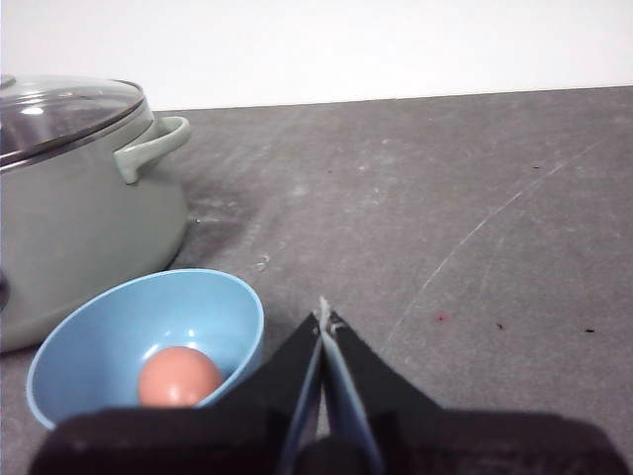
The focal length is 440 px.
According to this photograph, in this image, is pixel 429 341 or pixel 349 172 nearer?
pixel 429 341

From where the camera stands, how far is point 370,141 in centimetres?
59.8

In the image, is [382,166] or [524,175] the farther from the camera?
[382,166]

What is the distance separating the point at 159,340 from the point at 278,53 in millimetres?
595

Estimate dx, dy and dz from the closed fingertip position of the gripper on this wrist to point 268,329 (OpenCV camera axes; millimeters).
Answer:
(-40, 40, 184)

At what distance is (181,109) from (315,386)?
82.8 cm

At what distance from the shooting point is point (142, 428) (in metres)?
0.054

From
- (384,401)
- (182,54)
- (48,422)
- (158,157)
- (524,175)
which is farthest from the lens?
(182,54)

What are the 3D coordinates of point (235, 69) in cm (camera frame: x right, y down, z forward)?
(-15.4, -29.0, 78.0)

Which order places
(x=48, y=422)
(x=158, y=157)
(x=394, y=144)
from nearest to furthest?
(x=48, y=422) → (x=158, y=157) → (x=394, y=144)

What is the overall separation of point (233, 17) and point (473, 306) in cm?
63.7

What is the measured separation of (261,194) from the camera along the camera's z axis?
0.501m

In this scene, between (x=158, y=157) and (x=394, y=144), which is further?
(x=394, y=144)

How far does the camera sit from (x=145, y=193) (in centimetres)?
32.8

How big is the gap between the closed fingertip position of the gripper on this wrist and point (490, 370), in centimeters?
17.1

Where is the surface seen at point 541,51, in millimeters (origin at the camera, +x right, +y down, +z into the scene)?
(323, -274, 667)

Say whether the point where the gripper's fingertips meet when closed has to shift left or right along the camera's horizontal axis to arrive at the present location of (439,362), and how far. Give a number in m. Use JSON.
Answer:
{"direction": "right", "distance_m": 0.070}

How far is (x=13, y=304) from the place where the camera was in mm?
278

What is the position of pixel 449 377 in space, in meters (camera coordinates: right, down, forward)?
(0.073, 0.083, 0.263)

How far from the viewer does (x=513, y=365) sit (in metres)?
0.265

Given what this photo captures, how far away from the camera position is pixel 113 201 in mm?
304

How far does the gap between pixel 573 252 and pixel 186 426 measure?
35.8 cm

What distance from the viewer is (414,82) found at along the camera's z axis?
2.394 feet

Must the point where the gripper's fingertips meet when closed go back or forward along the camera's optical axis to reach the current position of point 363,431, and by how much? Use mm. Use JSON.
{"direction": "back", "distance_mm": 56}

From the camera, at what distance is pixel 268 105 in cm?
80.2

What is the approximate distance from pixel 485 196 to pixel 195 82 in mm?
589

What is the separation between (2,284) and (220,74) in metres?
0.609
